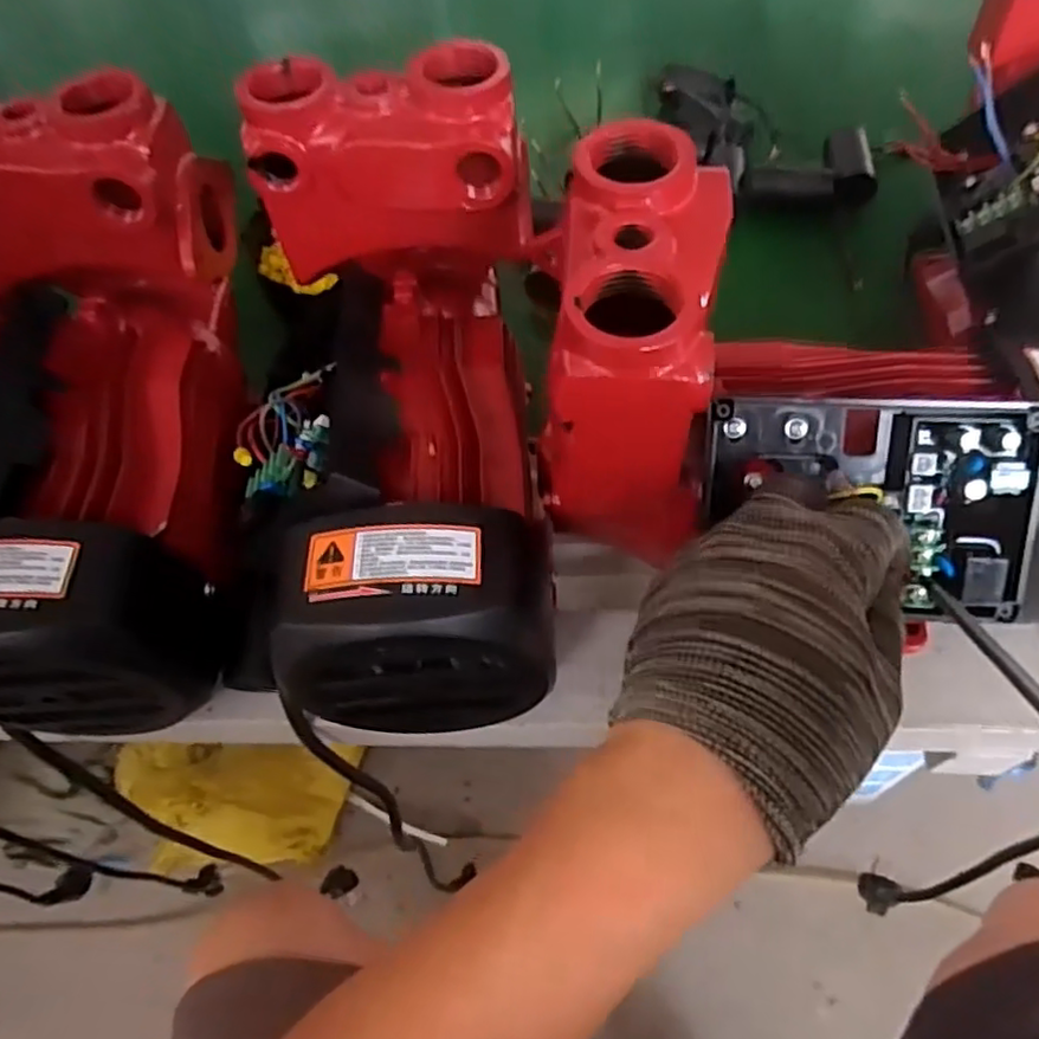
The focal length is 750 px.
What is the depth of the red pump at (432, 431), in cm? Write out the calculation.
Edges: (380, 72), (419, 733)
True size ≈ 29.8 cm
Size in pixels = √((419 − 380)² + (733 − 72)²) = 662 px
Distance = focal length × true size / size in pixels = 750 × 29.8 / 662 = 33.8 cm
